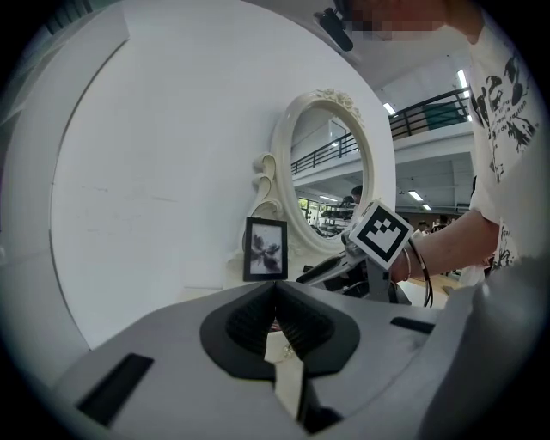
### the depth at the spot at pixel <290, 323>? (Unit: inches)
roughly 3.2 in

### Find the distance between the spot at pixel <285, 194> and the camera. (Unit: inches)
roughly 14.5 in

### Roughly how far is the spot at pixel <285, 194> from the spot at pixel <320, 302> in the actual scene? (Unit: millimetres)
roughly 324 mm

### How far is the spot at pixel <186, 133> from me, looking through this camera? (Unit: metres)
roughly 0.303 m

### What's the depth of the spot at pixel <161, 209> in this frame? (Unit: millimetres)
roughly 308 mm

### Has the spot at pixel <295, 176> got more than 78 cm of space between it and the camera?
nope

